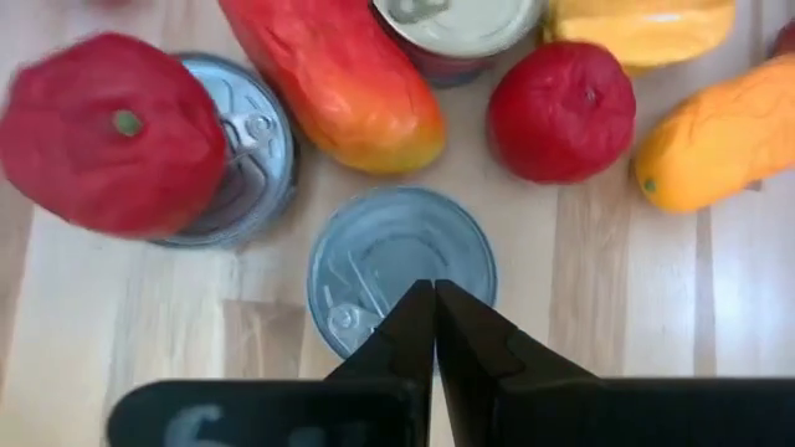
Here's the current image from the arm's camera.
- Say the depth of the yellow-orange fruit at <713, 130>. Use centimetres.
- I'd estimate 19.5 cm.
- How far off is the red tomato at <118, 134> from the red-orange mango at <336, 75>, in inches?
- Looks like 3.1 in.
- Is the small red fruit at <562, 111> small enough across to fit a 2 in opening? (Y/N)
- N
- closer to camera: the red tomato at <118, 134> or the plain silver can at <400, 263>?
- The red tomato, by the look of it.
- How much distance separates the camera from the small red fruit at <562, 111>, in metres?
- The small red fruit at <562, 111> sits about 0.171 m away.
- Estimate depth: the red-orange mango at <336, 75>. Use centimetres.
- Close to 16.0 cm.
